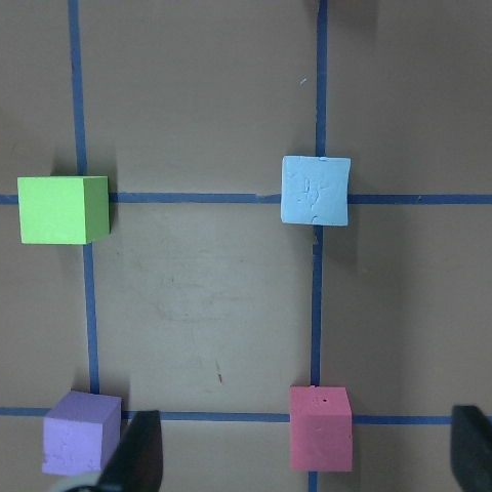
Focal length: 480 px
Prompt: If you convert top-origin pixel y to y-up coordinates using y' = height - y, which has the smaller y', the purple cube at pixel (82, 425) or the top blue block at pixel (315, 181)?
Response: the purple cube

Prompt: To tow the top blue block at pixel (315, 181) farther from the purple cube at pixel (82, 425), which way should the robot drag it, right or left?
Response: right

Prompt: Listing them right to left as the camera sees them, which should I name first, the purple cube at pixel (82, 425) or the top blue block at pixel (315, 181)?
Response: the top blue block

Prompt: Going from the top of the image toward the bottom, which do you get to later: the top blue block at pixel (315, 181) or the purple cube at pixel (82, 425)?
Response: the purple cube

